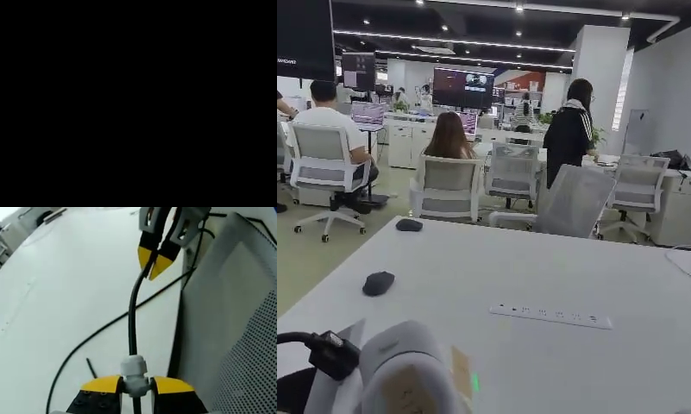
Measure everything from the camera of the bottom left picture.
Give me the range from the camera to the surface at (x=14, y=208). (Unit: inches)
81.3 in.
Give me the range from the camera to the surface at (x=193, y=338). (Unit: inches)
12.0 in.
Give me the range from the camera to the surface at (x=199, y=317). (Unit: inches)
11.7 in.
Give me the range from the camera to the surface at (x=253, y=215). (Unit: inches)
64.9 in.
Give me the range from the camera to the surface at (x=203, y=305). (Unit: inches)
11.4 in.
Give me the range from the camera to the surface at (x=84, y=307). (Unit: inches)
17.1 in.
